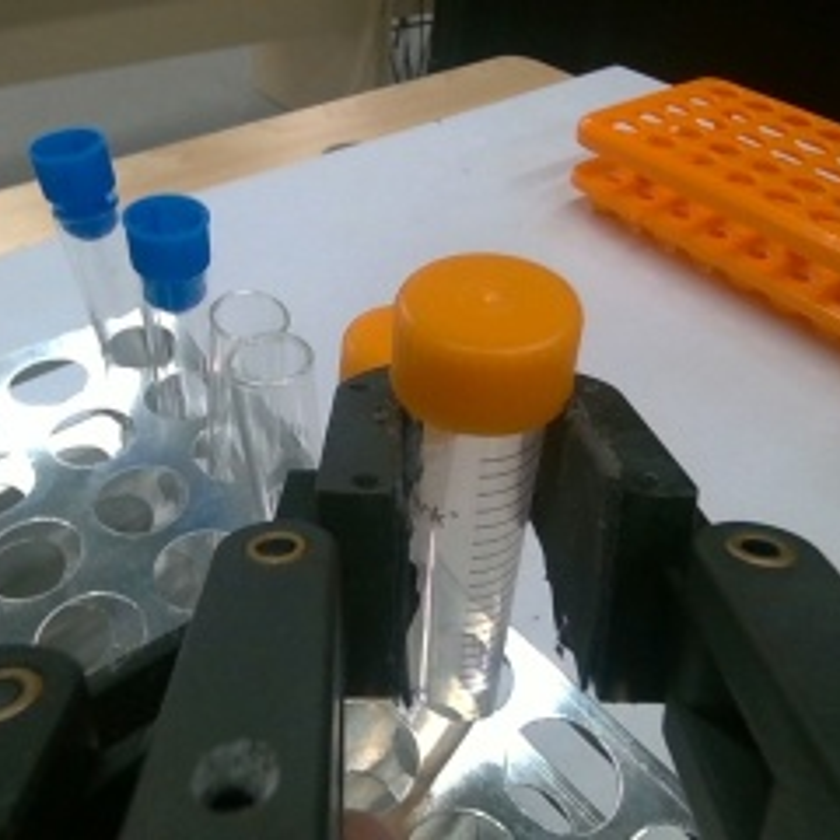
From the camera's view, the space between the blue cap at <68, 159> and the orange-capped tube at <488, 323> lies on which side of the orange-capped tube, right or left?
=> left
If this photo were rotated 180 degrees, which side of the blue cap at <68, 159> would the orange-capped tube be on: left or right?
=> left
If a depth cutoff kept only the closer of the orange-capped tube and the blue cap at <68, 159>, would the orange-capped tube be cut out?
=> no
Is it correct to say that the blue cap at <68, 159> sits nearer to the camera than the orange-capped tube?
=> no
